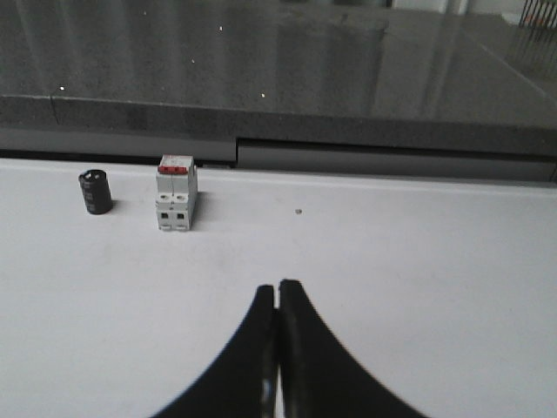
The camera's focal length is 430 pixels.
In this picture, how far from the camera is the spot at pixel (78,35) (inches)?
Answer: 29 in
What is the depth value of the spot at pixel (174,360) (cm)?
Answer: 36 cm
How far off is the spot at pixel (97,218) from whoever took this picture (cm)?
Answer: 50 cm
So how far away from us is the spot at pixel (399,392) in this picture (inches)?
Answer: 14 in
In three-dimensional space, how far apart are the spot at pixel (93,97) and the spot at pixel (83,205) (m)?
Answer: 0.14 m
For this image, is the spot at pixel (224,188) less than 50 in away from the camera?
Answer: yes
